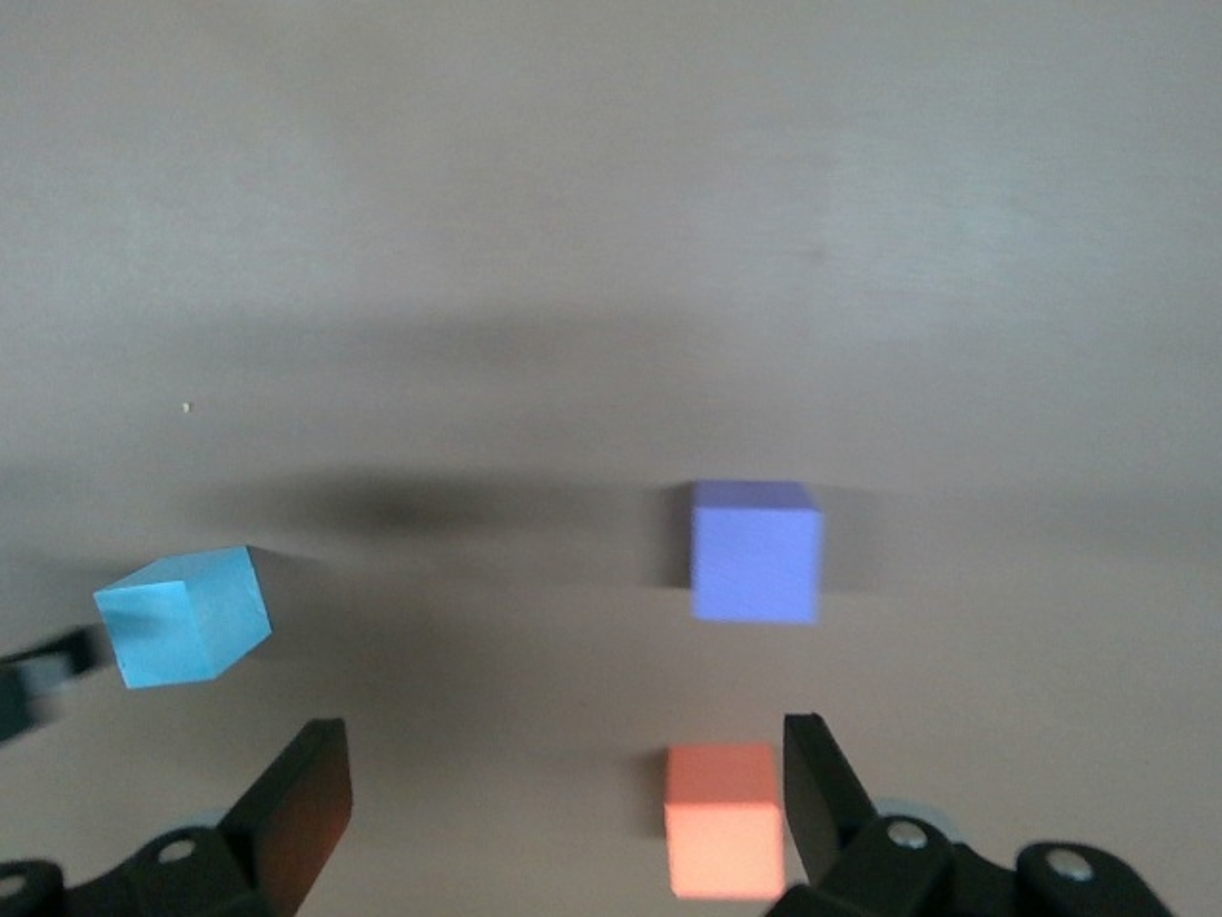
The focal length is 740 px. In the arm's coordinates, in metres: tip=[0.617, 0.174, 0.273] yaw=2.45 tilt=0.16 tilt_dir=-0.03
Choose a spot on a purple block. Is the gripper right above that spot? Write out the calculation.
Purple block: pixel (757, 560)
Spot straight below the gripper: (652, 465)
Error right in the picture ≈ 0.057 m
Error up in the picture ≈ -0.032 m
Picture right, in the arm's axes = (cos(yaw), sin(yaw)) = (cos(2.45), sin(2.45)) = (-0.770, 0.638)
Picture up, in the arm's axes = (-sin(yaw), cos(yaw)) = (-0.638, -0.770)
Move = error right × picture right + error up × picture up = 0.057 × (-0.770, 0.638) + (-0.032) × (-0.638, -0.770) = (-0.023, 0.061) m
Target = tip + move = (0.617, 0.174) + (-0.023, 0.061) = (0.594, 0.235) m
Distance to move = √((-0.023)² + 0.061²) = 0.065 m
Lined up (within 0.02 m)? 0.065 ≥ 0.02, so no
